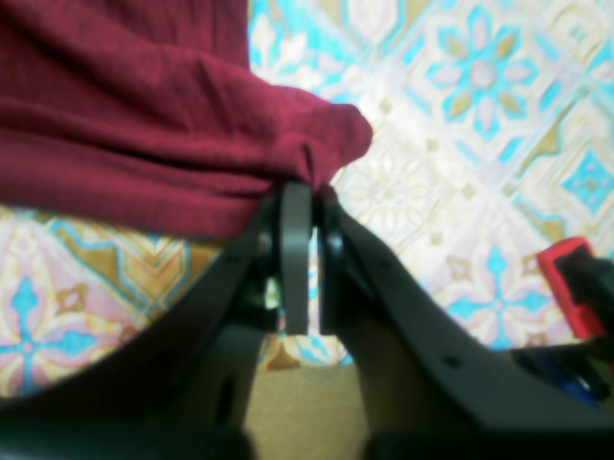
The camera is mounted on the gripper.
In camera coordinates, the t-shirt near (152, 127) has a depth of 0.157 m.
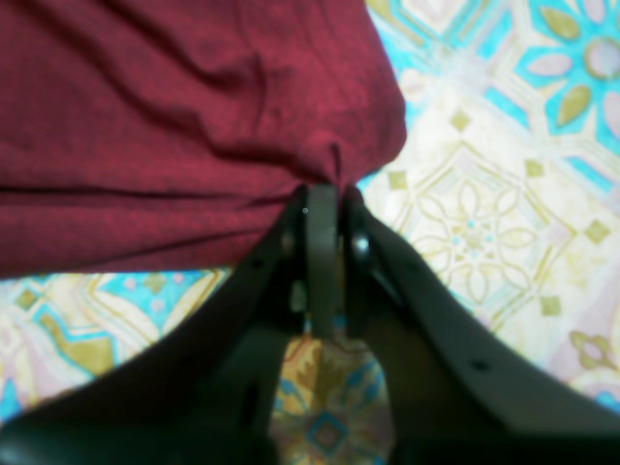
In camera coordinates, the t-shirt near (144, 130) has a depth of 0.135 m.
